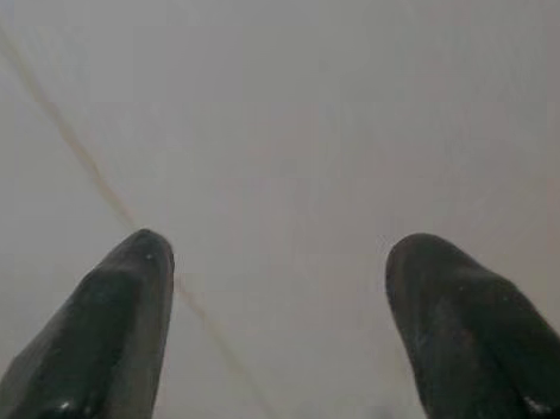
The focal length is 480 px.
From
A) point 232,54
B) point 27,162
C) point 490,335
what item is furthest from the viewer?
point 27,162

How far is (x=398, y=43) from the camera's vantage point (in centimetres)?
14.8

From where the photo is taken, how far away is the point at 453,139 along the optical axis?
6.58 inches

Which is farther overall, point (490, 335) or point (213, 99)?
point (213, 99)

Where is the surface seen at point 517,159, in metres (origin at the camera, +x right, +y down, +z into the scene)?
(0.079, -0.016, 0.167)

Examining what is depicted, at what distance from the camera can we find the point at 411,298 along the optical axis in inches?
3.55

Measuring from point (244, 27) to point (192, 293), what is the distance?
16.7 centimetres

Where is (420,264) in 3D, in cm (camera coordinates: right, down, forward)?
(2.6, 1.0, 9.1)

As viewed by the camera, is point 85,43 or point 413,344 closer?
point 413,344

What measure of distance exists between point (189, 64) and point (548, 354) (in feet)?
0.47

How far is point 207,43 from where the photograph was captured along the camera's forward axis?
0.525 ft

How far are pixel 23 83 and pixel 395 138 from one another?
150 millimetres

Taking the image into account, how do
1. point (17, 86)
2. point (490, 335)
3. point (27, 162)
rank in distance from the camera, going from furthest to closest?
point (27, 162)
point (17, 86)
point (490, 335)

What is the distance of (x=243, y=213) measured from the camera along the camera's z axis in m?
0.22

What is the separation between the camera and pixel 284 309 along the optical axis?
26.4cm

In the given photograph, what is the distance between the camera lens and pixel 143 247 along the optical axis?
0.09 meters

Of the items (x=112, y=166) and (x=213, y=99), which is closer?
(x=213, y=99)

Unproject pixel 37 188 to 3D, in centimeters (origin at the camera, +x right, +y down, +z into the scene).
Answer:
(-12.6, -1.1, 24.1)

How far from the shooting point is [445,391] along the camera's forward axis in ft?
0.25

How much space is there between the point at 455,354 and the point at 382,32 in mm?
104

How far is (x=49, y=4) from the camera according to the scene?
16.2 cm

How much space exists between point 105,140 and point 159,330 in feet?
0.48

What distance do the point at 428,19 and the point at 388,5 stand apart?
0.48 inches
